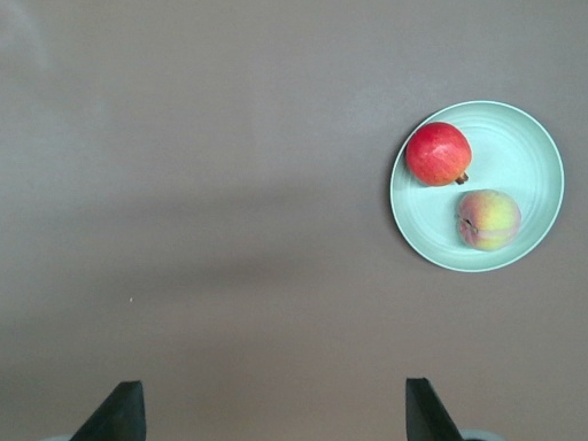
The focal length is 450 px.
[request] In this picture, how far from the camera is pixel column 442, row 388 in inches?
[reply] Approx. 25.2 in.
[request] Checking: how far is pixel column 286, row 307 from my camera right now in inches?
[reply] Approx. 25.2 in.
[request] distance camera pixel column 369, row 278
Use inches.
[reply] Approx. 24.6 in.
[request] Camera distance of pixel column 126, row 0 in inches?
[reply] Approx. 23.4 in.
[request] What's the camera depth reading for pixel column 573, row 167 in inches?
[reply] Approx. 22.8 in.
